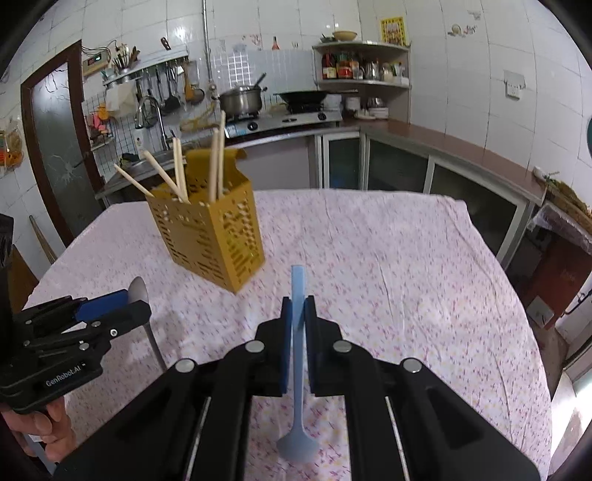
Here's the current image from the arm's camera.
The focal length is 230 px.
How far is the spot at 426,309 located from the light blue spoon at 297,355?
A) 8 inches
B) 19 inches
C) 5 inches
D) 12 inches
A) 8 inches
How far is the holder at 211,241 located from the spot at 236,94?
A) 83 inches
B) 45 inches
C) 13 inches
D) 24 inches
B) 45 inches
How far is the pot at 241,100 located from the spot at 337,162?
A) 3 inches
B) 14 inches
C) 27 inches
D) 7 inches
C) 27 inches
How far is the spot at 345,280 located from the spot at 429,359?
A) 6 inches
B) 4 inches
A) 6 inches
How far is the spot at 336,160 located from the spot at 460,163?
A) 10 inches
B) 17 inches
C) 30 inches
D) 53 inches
C) 30 inches
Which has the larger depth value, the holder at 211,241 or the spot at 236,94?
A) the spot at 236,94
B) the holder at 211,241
A) the spot at 236,94
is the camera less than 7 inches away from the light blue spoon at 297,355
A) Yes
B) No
A) Yes
